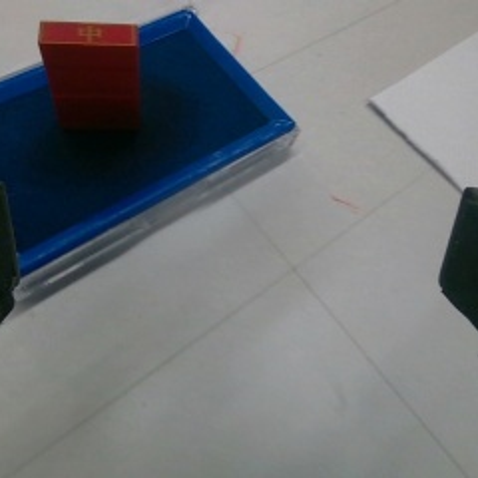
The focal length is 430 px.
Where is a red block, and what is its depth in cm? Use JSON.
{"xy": [88, 50], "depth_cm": 14.7}
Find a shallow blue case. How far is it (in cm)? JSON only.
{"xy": [86, 178], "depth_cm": 16.7}
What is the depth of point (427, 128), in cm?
21.5
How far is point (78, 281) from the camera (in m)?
0.17
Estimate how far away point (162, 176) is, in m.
0.17
